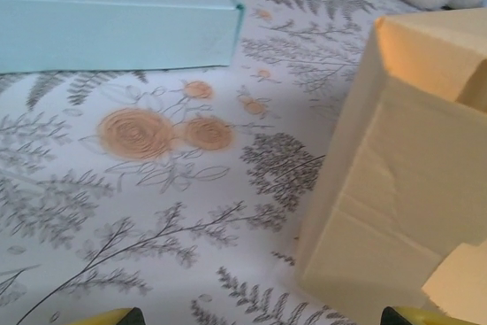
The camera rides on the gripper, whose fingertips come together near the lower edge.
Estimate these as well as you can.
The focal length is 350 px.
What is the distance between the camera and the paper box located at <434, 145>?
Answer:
0.093 meters
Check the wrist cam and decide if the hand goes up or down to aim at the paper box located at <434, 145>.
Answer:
Up
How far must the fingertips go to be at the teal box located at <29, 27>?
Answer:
0.193 meters
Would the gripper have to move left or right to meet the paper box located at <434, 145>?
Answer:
Right
